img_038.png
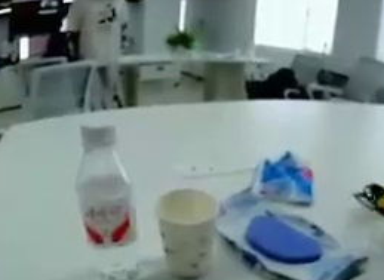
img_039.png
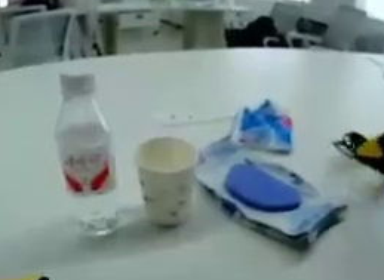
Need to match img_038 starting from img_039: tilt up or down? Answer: up
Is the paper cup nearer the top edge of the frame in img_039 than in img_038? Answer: yes
